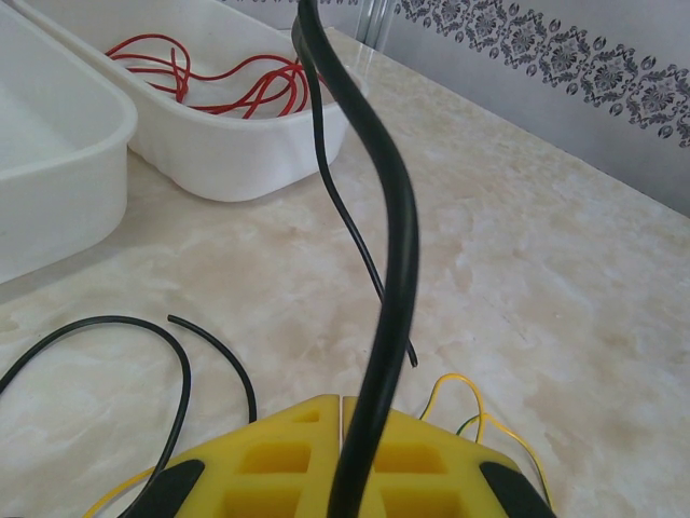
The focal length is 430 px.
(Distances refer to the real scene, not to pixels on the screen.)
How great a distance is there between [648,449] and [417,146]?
0.972 feet

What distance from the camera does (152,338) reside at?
0.19 m

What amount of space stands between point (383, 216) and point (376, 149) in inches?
10.24

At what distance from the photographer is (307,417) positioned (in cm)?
8.1

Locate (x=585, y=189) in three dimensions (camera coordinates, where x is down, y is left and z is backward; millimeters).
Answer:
(-75, -253, -429)

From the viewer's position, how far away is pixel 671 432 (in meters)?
0.22

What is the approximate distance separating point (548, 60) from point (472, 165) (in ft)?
0.87

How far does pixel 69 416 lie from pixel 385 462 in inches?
5.71

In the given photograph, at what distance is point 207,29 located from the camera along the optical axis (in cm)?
39.2

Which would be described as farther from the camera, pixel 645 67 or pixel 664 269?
pixel 645 67

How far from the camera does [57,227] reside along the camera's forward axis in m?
0.19

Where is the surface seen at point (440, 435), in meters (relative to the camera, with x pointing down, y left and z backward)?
(0.030, -0.018, -0.072)

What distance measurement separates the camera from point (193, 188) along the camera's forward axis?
0.26 meters

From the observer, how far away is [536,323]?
262 mm

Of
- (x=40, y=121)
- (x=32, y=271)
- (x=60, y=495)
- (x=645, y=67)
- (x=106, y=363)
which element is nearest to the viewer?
(x=60, y=495)

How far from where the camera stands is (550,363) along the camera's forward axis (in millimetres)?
239

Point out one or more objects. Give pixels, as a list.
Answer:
- thinner black strand (355,230)
- red-cable tray (248,162)
- yellow cable (453,376)
- black cable (394,237)

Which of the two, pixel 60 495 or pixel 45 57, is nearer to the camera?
pixel 60 495
